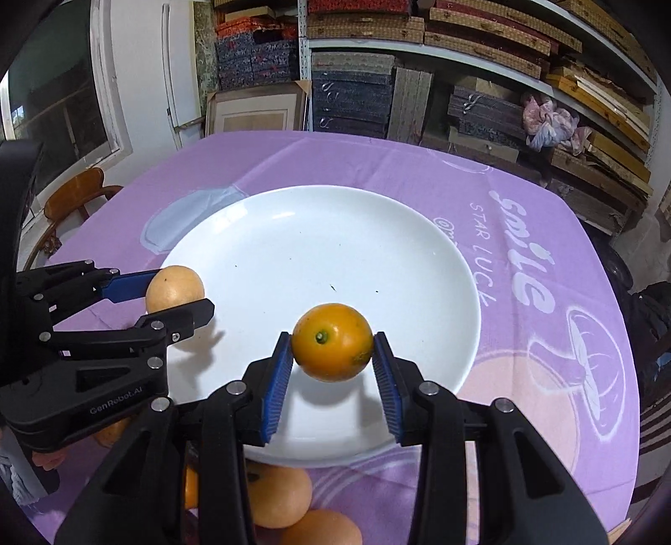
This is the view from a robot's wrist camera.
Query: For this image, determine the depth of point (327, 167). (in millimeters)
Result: 390 mm
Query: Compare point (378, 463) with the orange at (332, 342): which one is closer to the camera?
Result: The orange at (332, 342)
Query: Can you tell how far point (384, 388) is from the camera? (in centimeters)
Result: 8.7 cm
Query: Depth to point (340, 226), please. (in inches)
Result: 10.3 in
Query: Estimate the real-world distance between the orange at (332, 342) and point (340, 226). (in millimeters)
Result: 176 mm
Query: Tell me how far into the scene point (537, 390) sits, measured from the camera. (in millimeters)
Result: 145 mm
